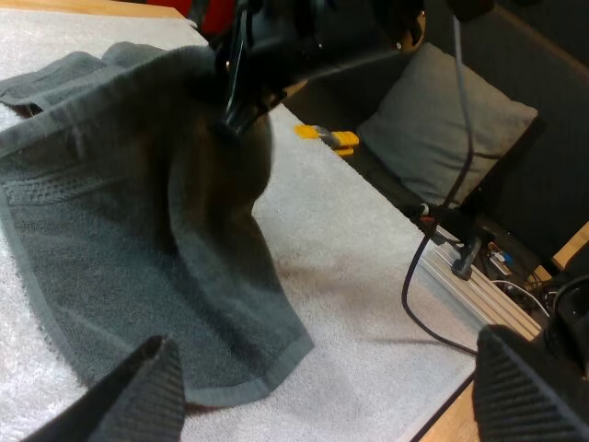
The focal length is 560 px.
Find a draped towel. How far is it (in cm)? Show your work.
Position in the image: (130, 259)
Edge pixels: (14, 254), (251, 210)
Apparent size = √((251 − 14)² + (254 − 210)²) = 241 px
Real size ≈ 18.5 cm
Distance from the camera = focal length × real size ÷ apparent size = 560 × 18.5 ÷ 241 = 43.0 cm
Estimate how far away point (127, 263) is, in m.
0.431
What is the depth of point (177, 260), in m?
0.449
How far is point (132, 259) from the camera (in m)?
0.438
